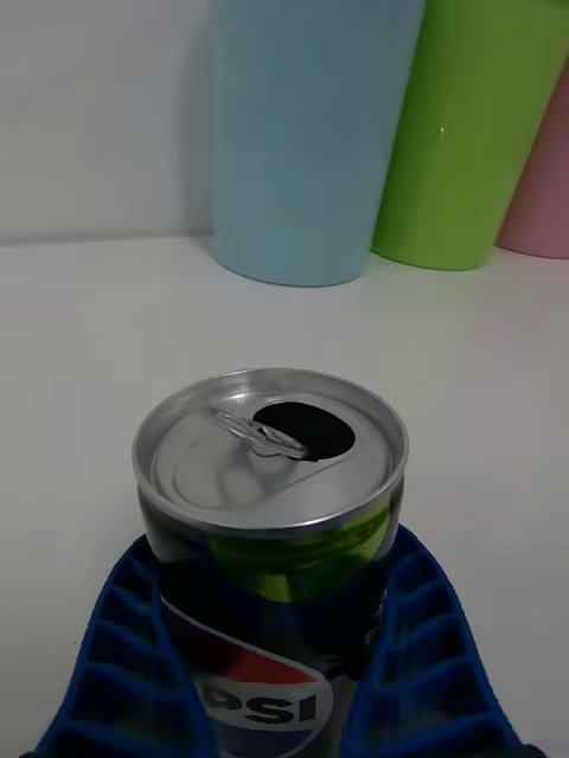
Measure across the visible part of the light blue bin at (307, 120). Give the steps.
Real span ≈ 14.2 cm
Opposite edges: (215, 139), (392, 143)
Span in the image = √((392 - 215)² + (143 - 139)²) = 177 px
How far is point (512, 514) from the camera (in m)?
0.205
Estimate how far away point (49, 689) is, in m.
0.138
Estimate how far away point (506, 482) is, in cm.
22.1
